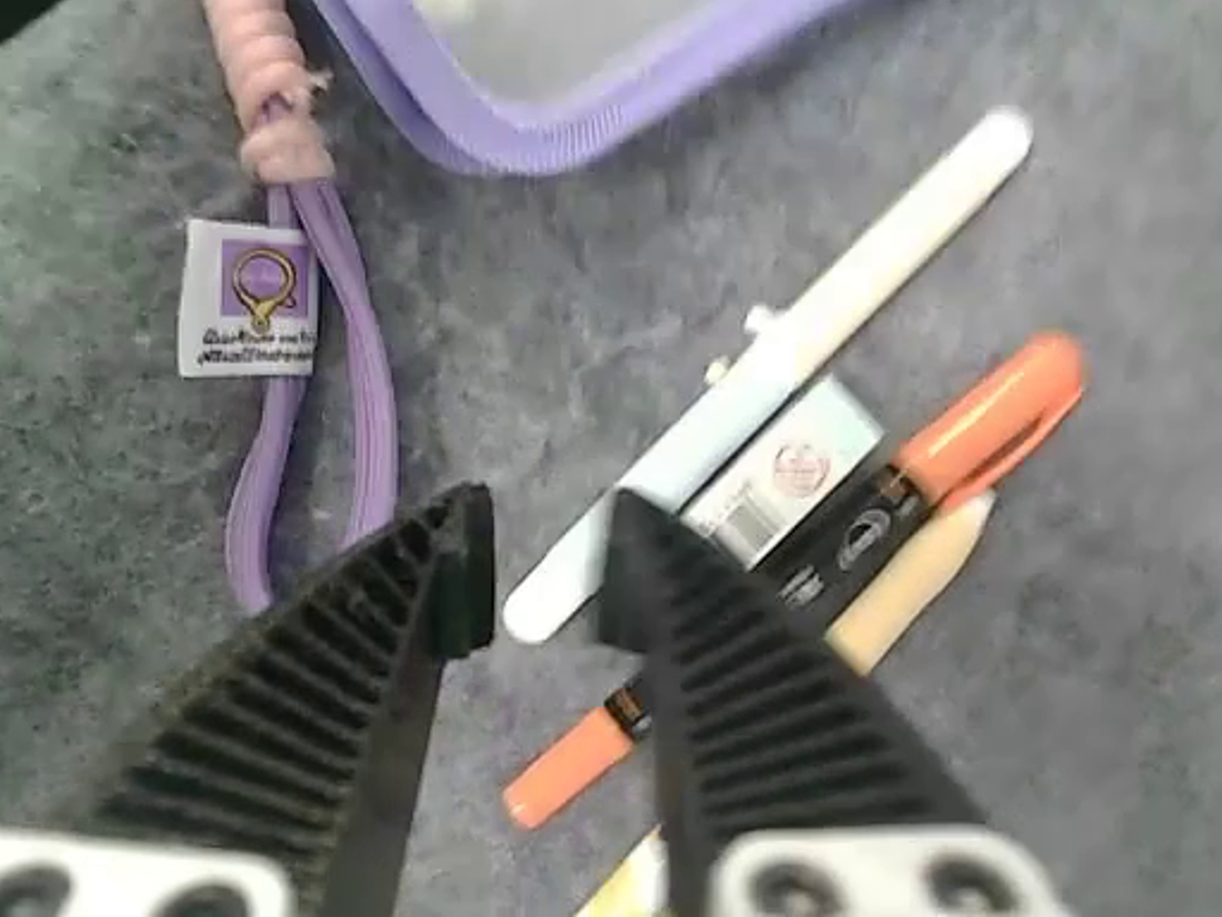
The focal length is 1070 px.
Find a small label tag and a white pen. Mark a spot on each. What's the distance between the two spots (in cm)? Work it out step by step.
Small label tag: pixel (249, 278), depth ~ 21.6 cm
White pen: pixel (807, 333), depth ~ 21.1 cm
Offset across the image ~ 11.1 cm
Depth offset = 21.6 - 21.1 = 0.5 cm
Total distance = sqrt(offset across the image**2 + depth offset**2) = sqrt(11.1**2 + 0.5**2) = 11.1 cm
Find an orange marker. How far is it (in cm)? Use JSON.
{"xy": [822, 569], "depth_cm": 20.4}
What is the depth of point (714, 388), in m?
0.21
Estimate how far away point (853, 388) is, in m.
0.22
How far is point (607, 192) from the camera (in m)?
0.22
